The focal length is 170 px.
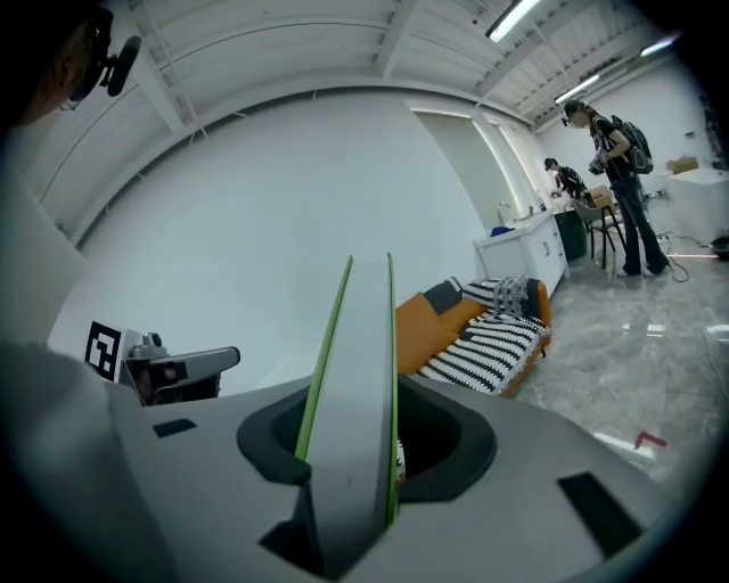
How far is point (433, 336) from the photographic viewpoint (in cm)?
90.7

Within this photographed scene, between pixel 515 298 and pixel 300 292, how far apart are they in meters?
1.243

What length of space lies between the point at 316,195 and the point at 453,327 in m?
1.227

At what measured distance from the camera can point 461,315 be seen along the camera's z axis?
1.006 metres

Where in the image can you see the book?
(352, 388)

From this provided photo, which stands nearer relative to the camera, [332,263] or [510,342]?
[510,342]

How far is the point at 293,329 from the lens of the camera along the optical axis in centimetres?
98.4

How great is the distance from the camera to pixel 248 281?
36.70 inches

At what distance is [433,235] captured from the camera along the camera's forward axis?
1246 mm

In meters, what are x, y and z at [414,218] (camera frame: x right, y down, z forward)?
(0.360, -0.542, 1.210)

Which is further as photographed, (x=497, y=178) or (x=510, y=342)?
(x=497, y=178)

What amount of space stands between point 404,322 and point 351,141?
4.663ft

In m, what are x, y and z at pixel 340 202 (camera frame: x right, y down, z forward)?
(-0.178, -0.598, 1.085)

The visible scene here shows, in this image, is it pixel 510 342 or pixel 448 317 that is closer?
pixel 510 342

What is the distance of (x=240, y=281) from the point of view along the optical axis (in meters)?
0.920

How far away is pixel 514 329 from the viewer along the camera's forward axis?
700mm

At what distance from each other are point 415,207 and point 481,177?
1.345 m

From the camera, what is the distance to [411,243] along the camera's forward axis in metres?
1.199
